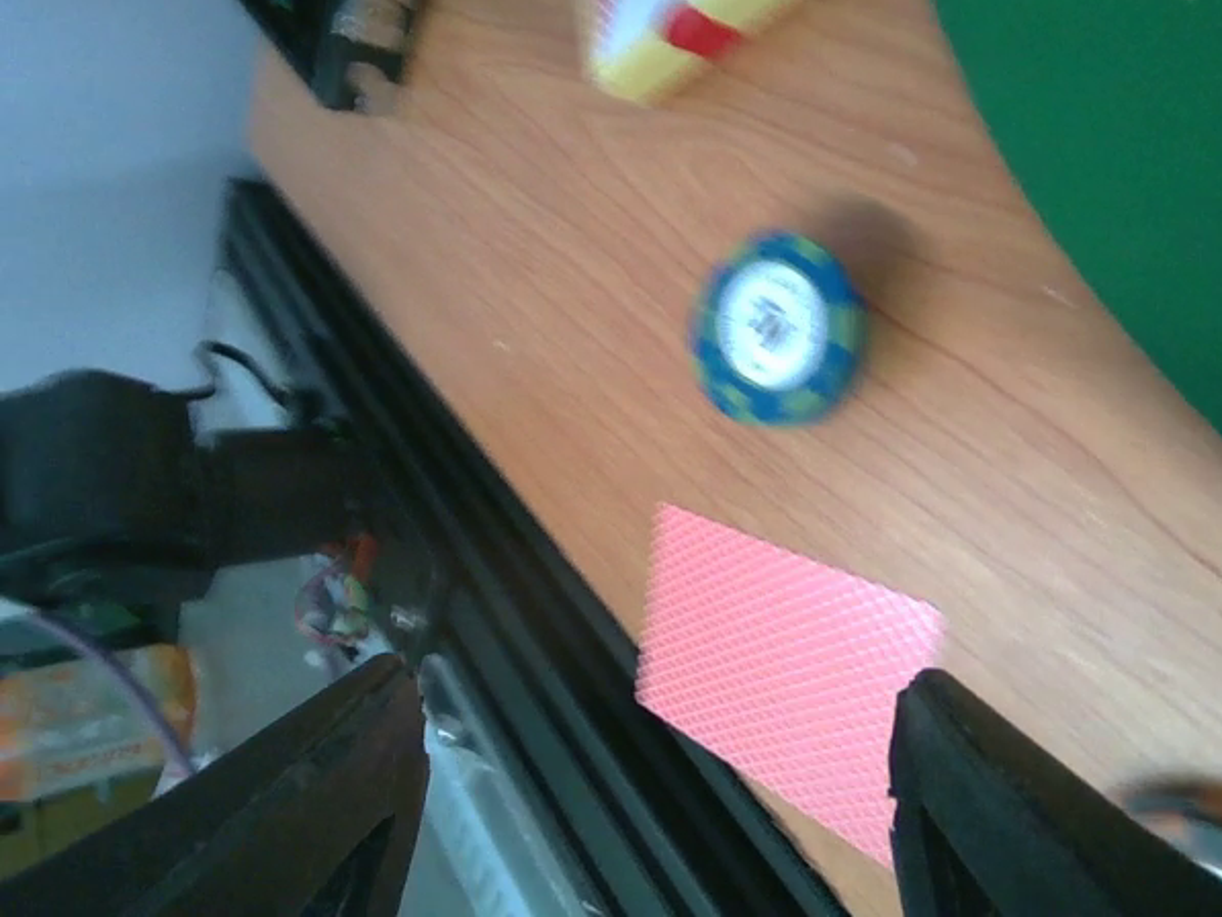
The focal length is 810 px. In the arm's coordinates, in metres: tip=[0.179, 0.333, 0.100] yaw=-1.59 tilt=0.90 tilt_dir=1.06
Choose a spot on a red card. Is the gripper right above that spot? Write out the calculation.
Red card: pixel (780, 660)
Going straight down, the gripper lands at: (1015, 579)
Error right in the picture ~ -0.057 m
Error up in the picture ~ -0.032 m
Picture right, in the arm's axes = (cos(yaw), sin(yaw)) = (cos(-1.59), sin(-1.59)) = (-0.019, -1.000)
Picture up, in the arm's axes = (-sin(yaw), cos(yaw)) = (1.000, -0.019)
Move = error right * picture right + error up * picture up = -0.057 * (-0.019, -1.000) + (-0.032) * (1.000, -0.019) = (-0.031, 0.058) m
Target = tip + move = (0.179, 0.333) + (-0.031, 0.058) = (0.148, 0.391) m
Length of the move = sqrt((-0.031)**2 + 0.058**2) = 0.066 m
Lined up (within 0.02 m)? 0.066 >= 0.02, so no
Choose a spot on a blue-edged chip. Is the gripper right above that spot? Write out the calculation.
Blue-edged chip: pixel (780, 334)
Going straight down, the gripper lands at: (1015, 579)
Error right in the picture ~ -0.042 m
Error up in the picture ~ 0.047 m
Picture right, in the arm's axes = (cos(yaw), sin(yaw)) = (cos(-1.59), sin(-1.59)) = (-0.019, -1.000)
Picture up, in the arm's axes = (-sin(yaw), cos(yaw)) = (1.000, -0.019)
Move = error right * picture right + error up * picture up = -0.042 * (-0.019, -1.000) + 0.047 * (1.000, -0.019) = (0.048, 0.041) m
Target = tip + move = (0.179, 0.333) + (0.048, 0.041) = (0.227, 0.374) m
Length of the move = sqrt(0.048**2 + 0.041**2) = 0.063 m
Lined up (within 0.02 m)? 0.063 >= 0.02, so no
